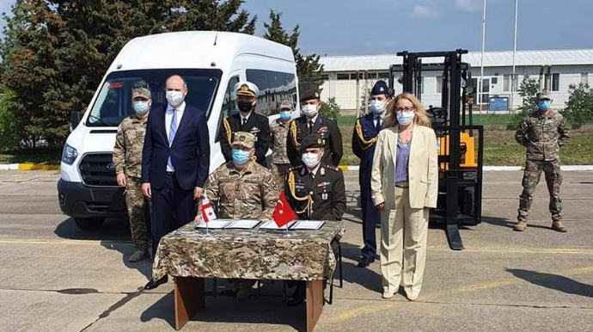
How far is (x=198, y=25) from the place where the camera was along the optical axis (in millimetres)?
19797

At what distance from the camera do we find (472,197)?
28.1ft

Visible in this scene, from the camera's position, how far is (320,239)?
4582 mm

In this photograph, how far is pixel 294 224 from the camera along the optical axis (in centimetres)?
502

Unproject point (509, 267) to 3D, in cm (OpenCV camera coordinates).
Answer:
(225, 107, 667)

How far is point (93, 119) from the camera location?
8.20m

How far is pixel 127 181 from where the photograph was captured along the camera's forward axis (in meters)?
6.99

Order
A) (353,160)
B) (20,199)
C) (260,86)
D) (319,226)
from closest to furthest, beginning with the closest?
(319,226), (260,86), (20,199), (353,160)

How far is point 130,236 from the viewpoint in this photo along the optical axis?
332 inches

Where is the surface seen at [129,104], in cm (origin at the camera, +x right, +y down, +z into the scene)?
(-219, -81, 826)

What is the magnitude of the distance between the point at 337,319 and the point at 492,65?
35.3 meters

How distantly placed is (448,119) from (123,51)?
16.0ft

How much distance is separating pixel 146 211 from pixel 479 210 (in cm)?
434

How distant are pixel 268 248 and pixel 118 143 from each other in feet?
10.3

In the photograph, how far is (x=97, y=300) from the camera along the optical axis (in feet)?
19.0

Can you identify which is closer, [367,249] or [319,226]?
[319,226]

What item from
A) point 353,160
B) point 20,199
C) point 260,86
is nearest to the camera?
point 260,86

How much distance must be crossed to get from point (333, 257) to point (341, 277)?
4.49 feet

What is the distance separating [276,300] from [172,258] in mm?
1284

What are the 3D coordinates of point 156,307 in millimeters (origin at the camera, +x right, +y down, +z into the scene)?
(-1232, 1248, 5562)

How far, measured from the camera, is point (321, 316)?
5.23 m

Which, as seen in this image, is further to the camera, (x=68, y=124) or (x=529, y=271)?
(x=68, y=124)
